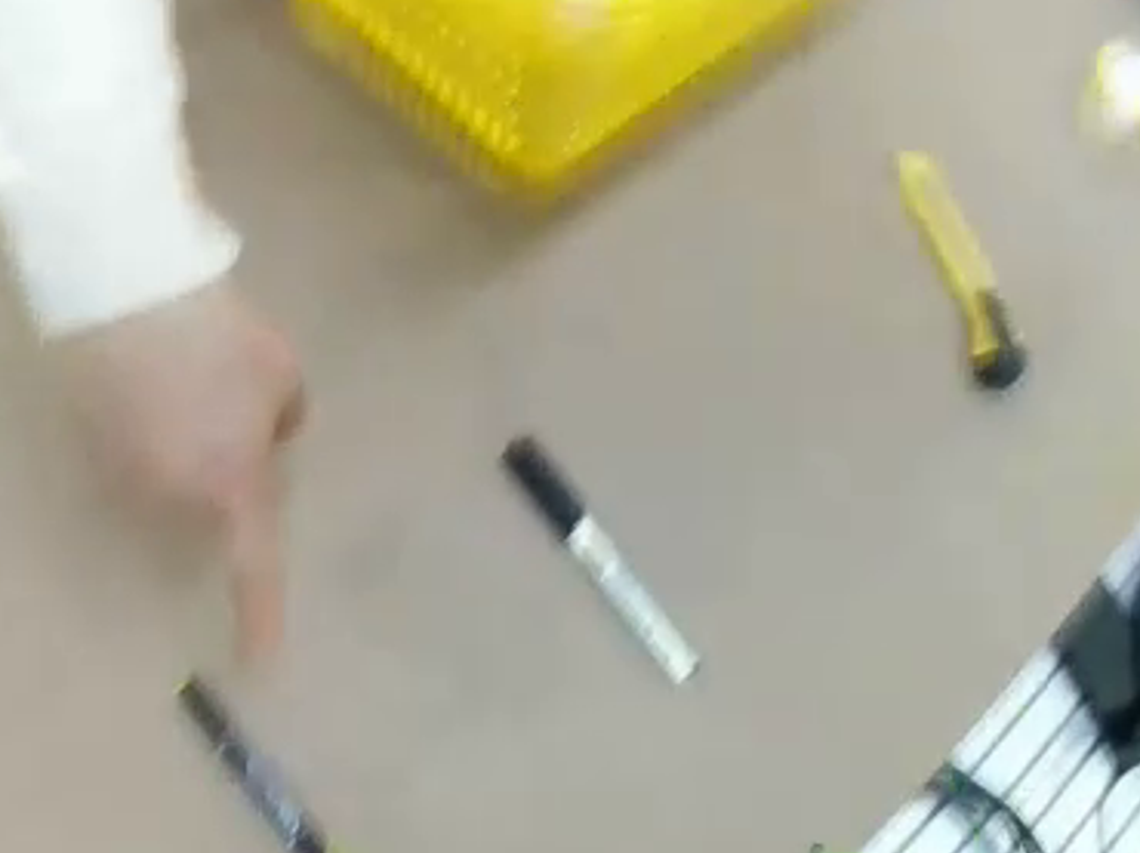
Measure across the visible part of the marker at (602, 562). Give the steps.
Actual span ≈ 13.5 cm
Edges: (511, 441), (688, 675)
Span in the image = √((688 - 511)² + (675 - 441)²) = 293 px
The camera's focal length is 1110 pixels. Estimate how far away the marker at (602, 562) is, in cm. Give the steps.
Distance from the camera = focal length · actual span / span in the image = 1110 · 13.5 / 293 = 51.1 cm
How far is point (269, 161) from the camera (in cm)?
54.8
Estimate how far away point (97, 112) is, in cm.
35.4
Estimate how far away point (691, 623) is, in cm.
50.7
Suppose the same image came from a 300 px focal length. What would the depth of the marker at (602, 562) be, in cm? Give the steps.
Distance from the camera = focal length · actual span / span in the image = 300 · 13.5 / 293 = 13.8 cm
